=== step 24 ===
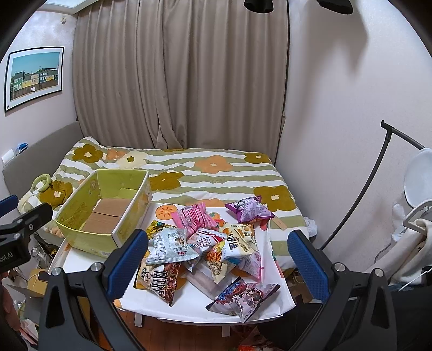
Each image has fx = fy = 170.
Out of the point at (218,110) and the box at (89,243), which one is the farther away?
The point at (218,110).
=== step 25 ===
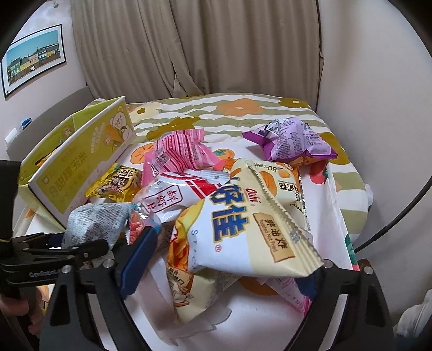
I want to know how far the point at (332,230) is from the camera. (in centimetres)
Approx. 13.8 cm.
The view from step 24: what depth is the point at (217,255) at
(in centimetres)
Approx. 34.5 cm.
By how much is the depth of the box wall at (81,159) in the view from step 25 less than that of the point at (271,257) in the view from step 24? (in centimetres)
15.4 cm.
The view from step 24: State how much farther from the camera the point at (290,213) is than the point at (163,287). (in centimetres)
Approx. 51.3 cm.
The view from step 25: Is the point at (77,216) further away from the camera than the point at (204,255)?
Yes.
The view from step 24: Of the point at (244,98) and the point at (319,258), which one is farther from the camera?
The point at (244,98).
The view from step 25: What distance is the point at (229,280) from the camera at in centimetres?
Approx. 12.0 cm.
